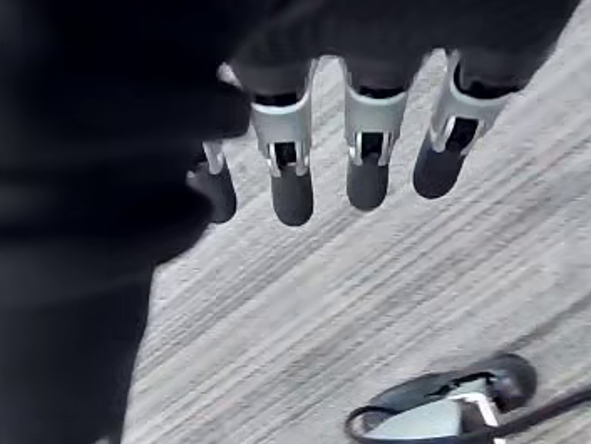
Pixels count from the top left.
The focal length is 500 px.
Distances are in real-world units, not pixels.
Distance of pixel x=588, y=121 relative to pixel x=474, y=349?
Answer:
The actual distance between pixel x=474, y=349 and pixel x=588, y=121 is close to 24.0cm.
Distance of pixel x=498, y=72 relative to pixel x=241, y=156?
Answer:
The actual distance between pixel x=241, y=156 and pixel x=498, y=72 is close to 48.8cm.
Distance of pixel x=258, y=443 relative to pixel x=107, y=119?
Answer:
The actual distance between pixel x=107, y=119 and pixel x=258, y=443 is close to 53.2cm.
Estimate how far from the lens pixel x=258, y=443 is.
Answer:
In this image, the depth of pixel x=258, y=443 is roughly 51.9cm.
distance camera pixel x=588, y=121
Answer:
The distance from the camera to pixel x=588, y=121 is 49.5cm.
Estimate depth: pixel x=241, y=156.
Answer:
The distance between the lens and pixel x=241, y=156 is 59.3cm.
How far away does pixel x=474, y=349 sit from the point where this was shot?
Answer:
Pixel x=474, y=349 sits 48.0cm from the camera.
